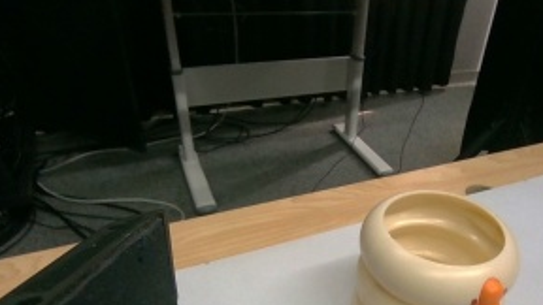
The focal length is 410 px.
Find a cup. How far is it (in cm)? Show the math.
Position in the image: (436, 283)
Opposite edges: (359, 275), (505, 292)
Apparent span = √((505 − 359)² + (292 − 275)²) = 147 px
Physical span ≈ 9.0 cm
Distance from the camera = focal length × physical span / apparent span = 410 × 9.0 / 147 = 25.1 cm
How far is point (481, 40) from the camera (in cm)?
261.5
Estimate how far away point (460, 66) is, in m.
2.679
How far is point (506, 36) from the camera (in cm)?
130.8
